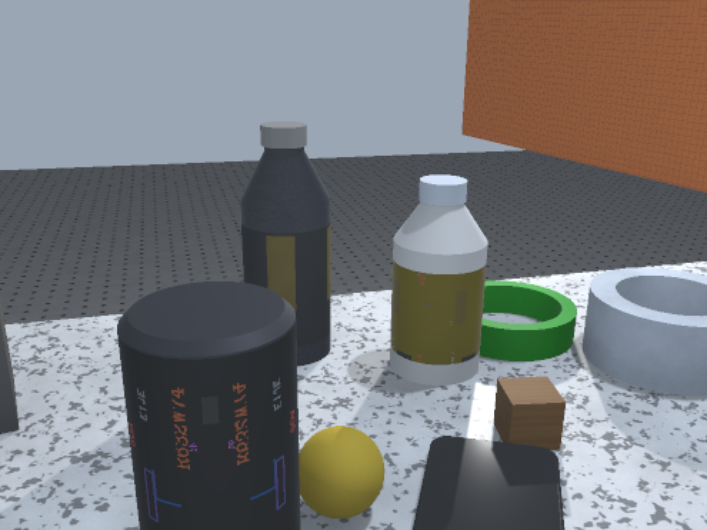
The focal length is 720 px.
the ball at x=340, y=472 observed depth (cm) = 32.4
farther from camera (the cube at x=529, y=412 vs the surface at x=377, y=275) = surface at x=377, y=275
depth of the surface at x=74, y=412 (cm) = 43.6
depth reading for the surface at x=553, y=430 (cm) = 39.6
